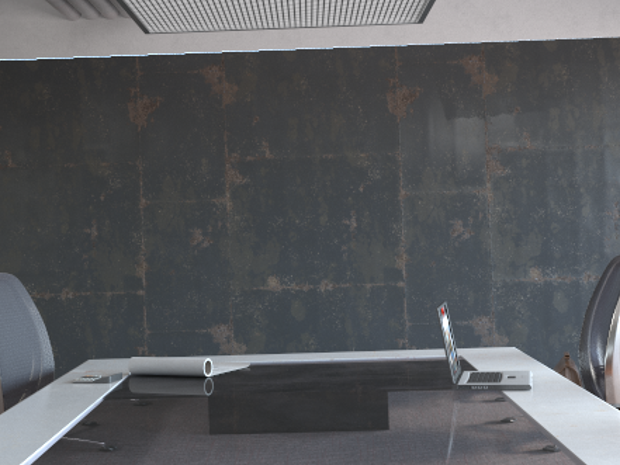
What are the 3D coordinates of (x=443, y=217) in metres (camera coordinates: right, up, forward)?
(0.92, 0.11, 8.62)

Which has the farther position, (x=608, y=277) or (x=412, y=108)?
(x=412, y=108)

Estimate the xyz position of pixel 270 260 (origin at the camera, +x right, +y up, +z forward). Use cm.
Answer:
(-27, -19, 863)

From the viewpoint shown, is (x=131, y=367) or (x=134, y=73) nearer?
(x=131, y=367)

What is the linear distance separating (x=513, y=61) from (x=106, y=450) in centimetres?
592

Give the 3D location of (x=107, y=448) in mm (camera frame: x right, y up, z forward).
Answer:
(-540, -576, 3328)

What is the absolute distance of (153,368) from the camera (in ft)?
16.1

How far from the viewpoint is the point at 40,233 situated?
8.62 meters

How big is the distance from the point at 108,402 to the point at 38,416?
0.35m

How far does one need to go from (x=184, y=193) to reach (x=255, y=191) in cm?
49

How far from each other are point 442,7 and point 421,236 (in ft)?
5.22

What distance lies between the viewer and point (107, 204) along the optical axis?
862 cm

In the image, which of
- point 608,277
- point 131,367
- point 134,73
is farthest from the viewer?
point 134,73

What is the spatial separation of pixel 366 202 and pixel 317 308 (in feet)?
2.63

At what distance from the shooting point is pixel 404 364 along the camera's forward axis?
199 inches

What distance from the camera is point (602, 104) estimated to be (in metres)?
8.62

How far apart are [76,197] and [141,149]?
559 mm

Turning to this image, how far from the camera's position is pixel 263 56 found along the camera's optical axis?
28.3ft

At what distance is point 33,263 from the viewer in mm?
8621

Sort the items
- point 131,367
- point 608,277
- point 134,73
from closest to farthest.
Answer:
point 131,367, point 608,277, point 134,73

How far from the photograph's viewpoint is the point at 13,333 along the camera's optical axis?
17.2ft

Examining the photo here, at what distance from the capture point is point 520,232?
28.3 feet
